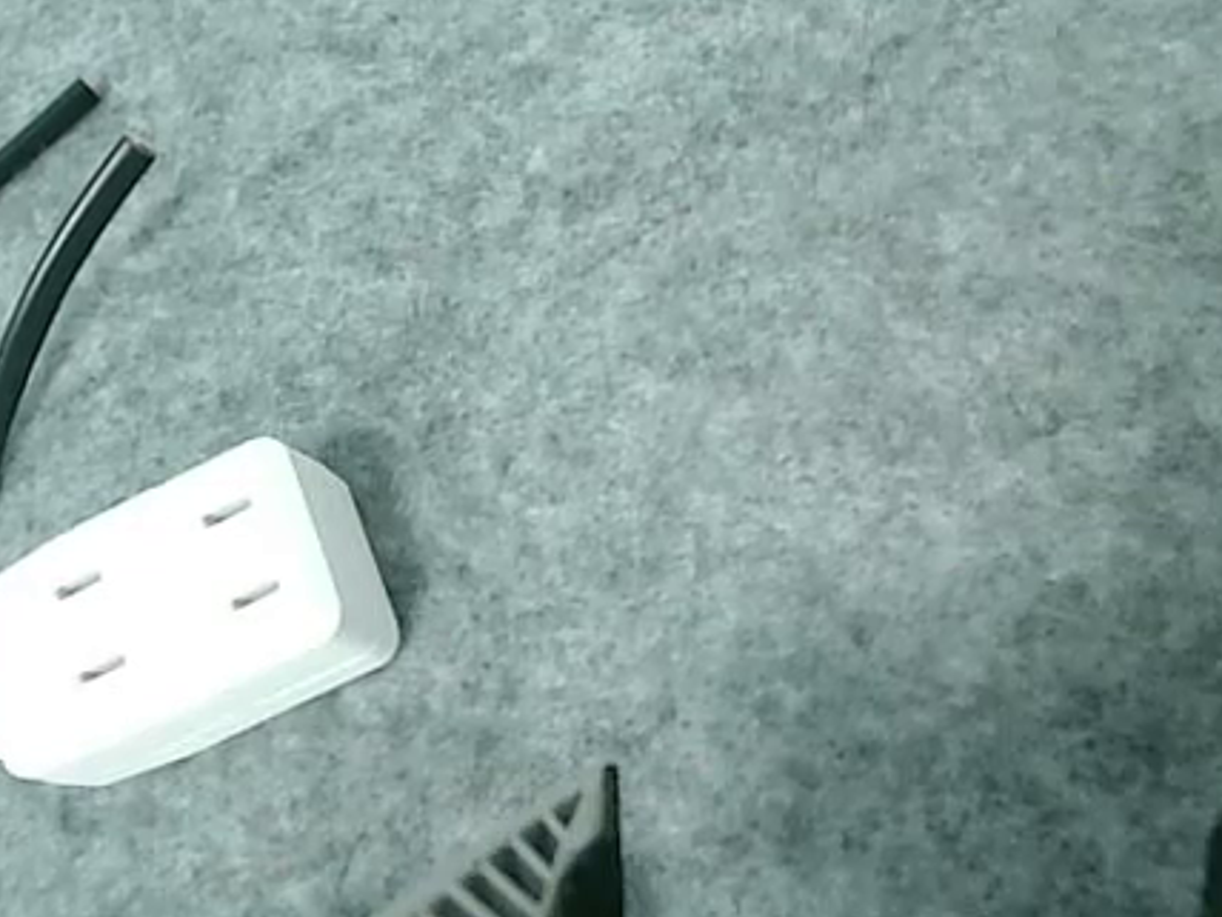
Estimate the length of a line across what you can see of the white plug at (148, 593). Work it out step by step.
Real size ≈ 3.3 cm
Opposite edges: (109, 510), (217, 740)
Size in the image = sqrt((217 - 109)^2 + (740 - 510)^2) = 254 px
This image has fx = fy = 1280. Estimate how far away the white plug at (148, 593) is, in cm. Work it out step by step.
Depth = focal length * real size / size in the image = 1280 * 3.3 / 254 = 16.6 cm
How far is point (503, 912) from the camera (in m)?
0.10
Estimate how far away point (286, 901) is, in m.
0.17
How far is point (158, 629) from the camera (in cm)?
16.1
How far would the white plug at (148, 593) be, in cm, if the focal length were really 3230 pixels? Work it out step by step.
Depth = focal length * real size / size in the image = 3230 * 3.3 / 254 = 42.0 cm
